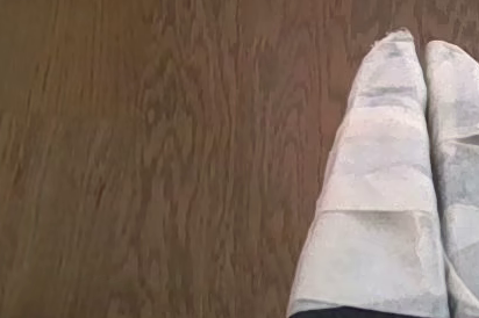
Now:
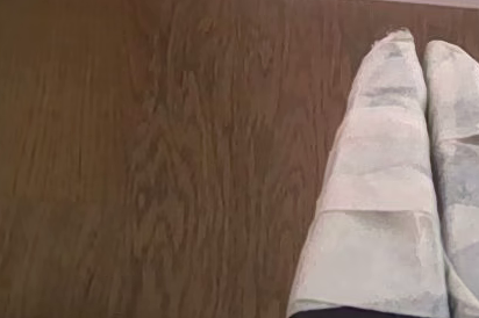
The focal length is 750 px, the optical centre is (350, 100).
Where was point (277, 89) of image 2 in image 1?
[281, 12]
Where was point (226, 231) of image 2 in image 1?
[233, 144]
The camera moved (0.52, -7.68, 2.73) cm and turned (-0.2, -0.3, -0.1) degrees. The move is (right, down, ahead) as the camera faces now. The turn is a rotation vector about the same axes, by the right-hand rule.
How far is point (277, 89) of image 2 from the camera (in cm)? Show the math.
Same point in image 1: (281, 12)
Lens distortion: small
With the camera's turn undone = (281, 12) rotated by (0.2, 0.3, 0.1) degrees = (285, 9)
Shift in y = 9 - 89 = -80 px
Pixels from centre = 9 - 100 = -91 px
Depth = (focal length * move down - pixels from centre * move ahead) / shift = (750 * (-7.68) - (-91) * 2.73) / (-80) = (-5760 - (-248.43)) / (-80) = -5511.57 / (-80) = 68.9 cm
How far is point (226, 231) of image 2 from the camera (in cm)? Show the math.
Same point in image 1: (233, 144)
Lens distortion: small
With the camera's turn undone = (233, 144) rotated by (0.2, 0.3, 0.1) degrees = (237, 141)
Shift in y = 141 - 231 = -90 px
Pixels from centre = 141 - 100 = 41 px
Depth = (focal length * move down - pixels from centre * move ahead) / shift = (750 * (-7.68) - 41 * 2.73) / (-90) = (-5760 - 111.93) / (-90) = -5871.93 / (-90) = 65.2 cm
